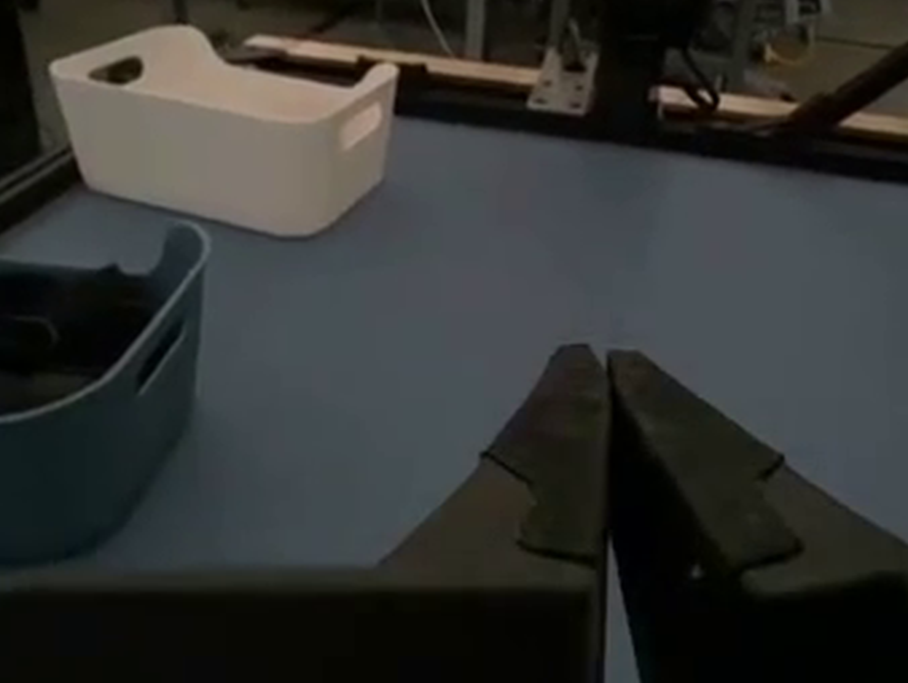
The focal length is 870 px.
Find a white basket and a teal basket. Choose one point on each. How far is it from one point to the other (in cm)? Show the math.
White basket: pixel (218, 141), depth: about 51.8 cm
Teal basket: pixel (9, 490), depth: about 29.1 cm
Gap in the image plane: about 14.5 cm
Depth gap = 51.8 - 29.1 = 22.7 cm
Distance = sqrt(gap in the image plane^2 + depth gap^2) = sqrt(14.5^2 + 22.7^2) = 26.9 cm
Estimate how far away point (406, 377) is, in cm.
43.2
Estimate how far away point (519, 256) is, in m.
0.552
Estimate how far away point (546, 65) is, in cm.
83.4
